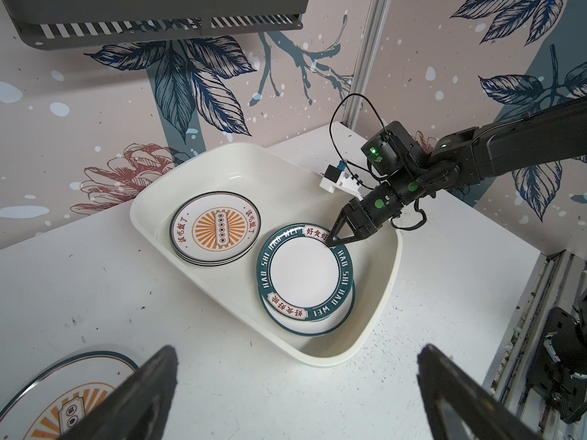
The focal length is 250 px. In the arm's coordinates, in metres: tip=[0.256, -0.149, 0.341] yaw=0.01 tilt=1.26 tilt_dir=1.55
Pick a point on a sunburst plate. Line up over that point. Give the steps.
Sunburst plate: at (48, 396)
Where the gripper would land: below the image
Offset right in the image ≈ -0.300 m
Offset up in the image ≈ 0.050 m
Image right, in the arm's axes = (cos(yaw), sin(yaw)) = (cos(0.01), sin(0.01)) = (1.000, 0.010)
Image up, in the arm's axes = (-sin(yaw), cos(yaw)) = (-0.010, 1.000)
Move = offset right * image right + offset up * image up = -0.300 * (1.000, 0.010) + 0.050 * (-0.010, 1.000) = (-0.300, 0.047) m
Target = tip + move = (0.256, -0.149) + (-0.300, 0.047) = (-0.044, -0.102) m
Distance to move = sqrt((-0.300)^2 + 0.047^2) = 0.304 m
Lined up to begin with (within 0.02 m)? 0.304 >= 0.02, so no
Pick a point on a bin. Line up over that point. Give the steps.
Bin: at (327, 359)
Where the gripper would land: below the image
Offset right in the image ≈ 0.066 m
Offset up in the image ≈ 0.073 m
Image right, in the arm's axes = (cos(yaw), sin(yaw)) = (cos(0.01), sin(0.01)) = (1.000, 0.010)
Image up, in the arm's axes = (-sin(yaw), cos(yaw)) = (-0.010, 1.000)
Move = offset right * image right + offset up * image up = 0.066 * (1.000, 0.010) + 0.073 * (-0.010, 1.000) = (0.065, 0.074) m
Target = tip + move = (0.256, -0.149) + (0.065, 0.074) = (0.321, -0.075) m
Distance to move = sqrt(0.065^2 + 0.074^2) = 0.098 m
Lined up to begin with (within 0.02 m)? 0.098 >= 0.02, so no
